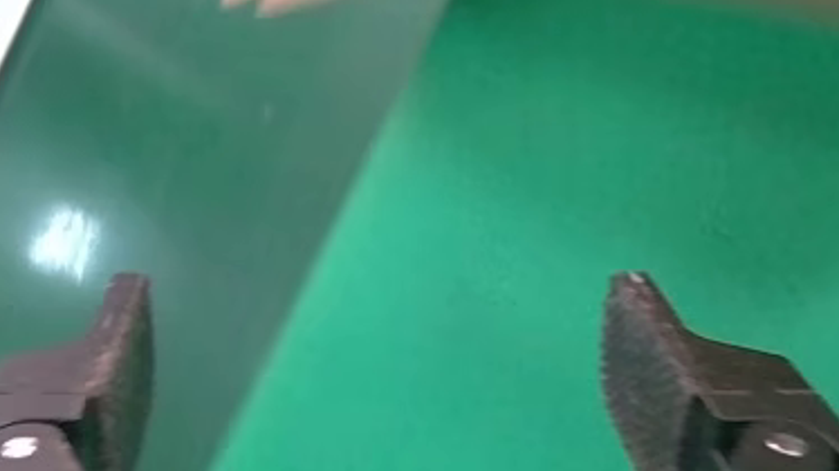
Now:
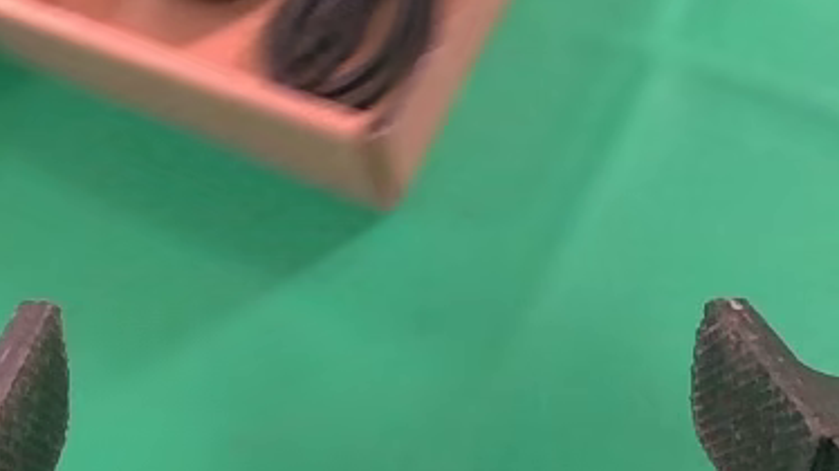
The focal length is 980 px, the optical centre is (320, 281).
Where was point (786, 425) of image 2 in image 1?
on the gripper
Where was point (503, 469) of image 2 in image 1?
out of view
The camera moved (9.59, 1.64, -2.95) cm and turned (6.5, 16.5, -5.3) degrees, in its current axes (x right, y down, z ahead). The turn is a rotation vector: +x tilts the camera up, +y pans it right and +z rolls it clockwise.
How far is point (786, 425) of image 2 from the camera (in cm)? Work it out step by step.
Same point in image 1: it moves with the camera, so can't triangulate
Estimated depth ≈ 12.5 cm
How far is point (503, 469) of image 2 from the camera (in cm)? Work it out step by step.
Same point in image 1: out of view, so can't triangulate
Estimated depth ≈ 29.7 cm
